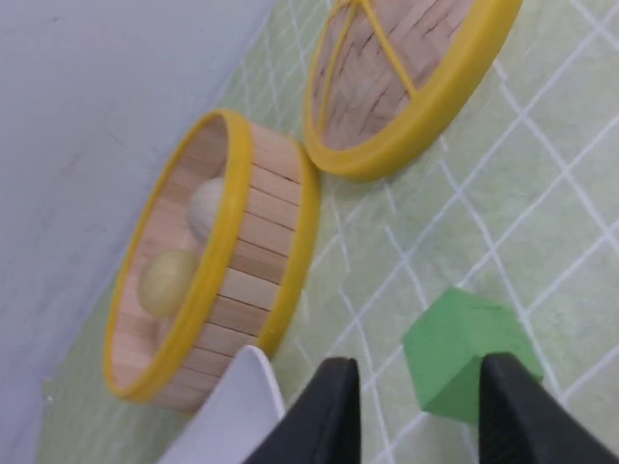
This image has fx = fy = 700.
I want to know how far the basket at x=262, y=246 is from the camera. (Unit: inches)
14.7 inches, roughly.
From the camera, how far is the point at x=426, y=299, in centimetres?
The camera is 29.7 centimetres from the point at x=426, y=299.
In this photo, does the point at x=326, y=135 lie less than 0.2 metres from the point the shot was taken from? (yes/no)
No
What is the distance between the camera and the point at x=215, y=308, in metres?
It's roughly 0.371 metres from the lens.
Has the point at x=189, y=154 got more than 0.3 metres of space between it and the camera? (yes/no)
Yes
